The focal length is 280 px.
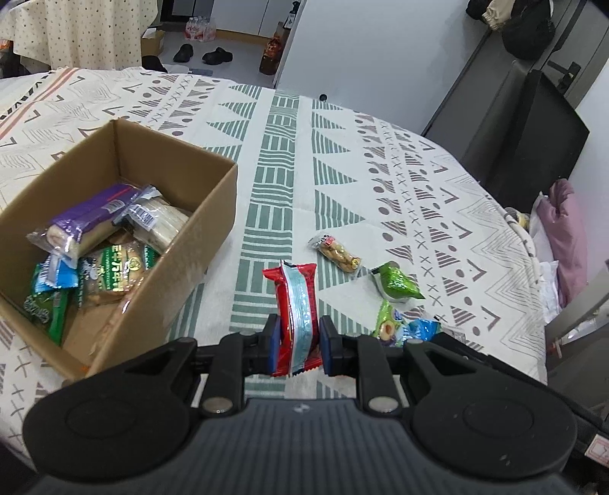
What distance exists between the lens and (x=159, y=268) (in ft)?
0.492

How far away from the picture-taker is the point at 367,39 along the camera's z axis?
1097mm

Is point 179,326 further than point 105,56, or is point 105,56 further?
point 105,56

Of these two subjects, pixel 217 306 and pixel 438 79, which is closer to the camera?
pixel 217 306

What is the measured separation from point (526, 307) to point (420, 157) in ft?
1.181

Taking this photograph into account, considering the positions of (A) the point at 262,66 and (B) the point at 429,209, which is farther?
(A) the point at 262,66

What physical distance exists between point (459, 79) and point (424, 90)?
231mm

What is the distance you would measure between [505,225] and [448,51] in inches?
50.21

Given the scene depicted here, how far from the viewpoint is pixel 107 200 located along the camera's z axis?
224mm

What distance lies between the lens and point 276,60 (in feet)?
5.041

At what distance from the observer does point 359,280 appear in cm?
31.7

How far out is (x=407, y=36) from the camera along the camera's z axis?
41.41 inches

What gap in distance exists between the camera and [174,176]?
24.7cm

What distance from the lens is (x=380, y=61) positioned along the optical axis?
119.4cm

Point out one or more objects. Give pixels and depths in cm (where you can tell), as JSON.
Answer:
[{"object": "peanut packet", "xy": [335, 253], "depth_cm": 31.1}, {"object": "green-and-blue packet", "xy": [404, 328]}, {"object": "black chair", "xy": [525, 141], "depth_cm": 49.6}, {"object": "green foil packet", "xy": [398, 284], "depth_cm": 28.8}, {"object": "cardboard box", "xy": [213, 213], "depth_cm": 20.6}]

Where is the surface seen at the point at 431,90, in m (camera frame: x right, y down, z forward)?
(0.747, -0.932, 1.289)

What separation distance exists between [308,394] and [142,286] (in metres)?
0.166

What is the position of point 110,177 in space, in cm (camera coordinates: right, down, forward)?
(-20.9, -8.4, 25.3)
